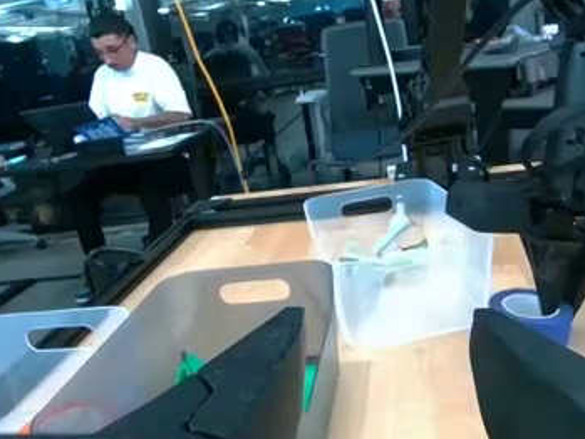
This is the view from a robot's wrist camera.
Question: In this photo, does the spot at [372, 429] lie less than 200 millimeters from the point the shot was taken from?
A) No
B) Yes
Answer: A

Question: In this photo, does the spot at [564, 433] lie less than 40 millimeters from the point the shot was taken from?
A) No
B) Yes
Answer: A

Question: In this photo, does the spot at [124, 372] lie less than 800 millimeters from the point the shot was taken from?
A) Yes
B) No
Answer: A

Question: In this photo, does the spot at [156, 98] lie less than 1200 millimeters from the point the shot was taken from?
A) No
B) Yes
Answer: A

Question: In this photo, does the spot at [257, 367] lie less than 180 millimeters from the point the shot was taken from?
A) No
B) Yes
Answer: B

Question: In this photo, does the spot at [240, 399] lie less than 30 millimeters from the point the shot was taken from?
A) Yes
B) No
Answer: B

